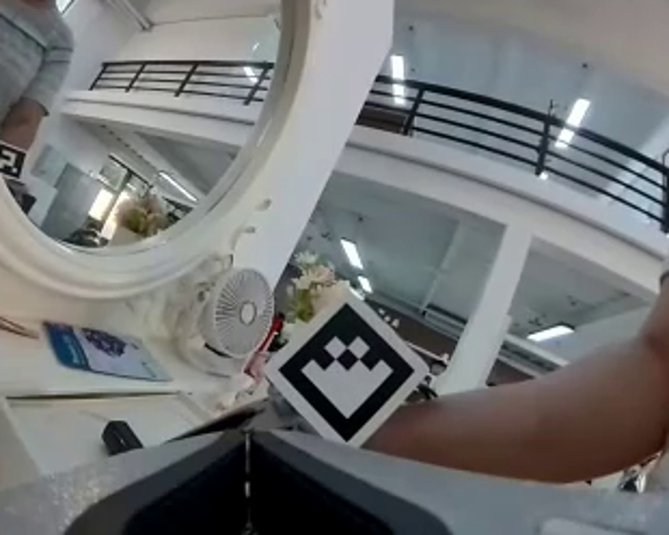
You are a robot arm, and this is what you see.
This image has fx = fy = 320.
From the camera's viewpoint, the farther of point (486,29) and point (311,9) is point (486,29).
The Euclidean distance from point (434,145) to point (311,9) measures 8.8 ft.
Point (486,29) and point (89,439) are 16.8 ft apart.
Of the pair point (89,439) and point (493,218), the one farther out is point (493,218).
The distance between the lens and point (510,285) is 8.1 ft.
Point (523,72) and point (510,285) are 10.2 ft apart.
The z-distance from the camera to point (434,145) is 9.6 ft.
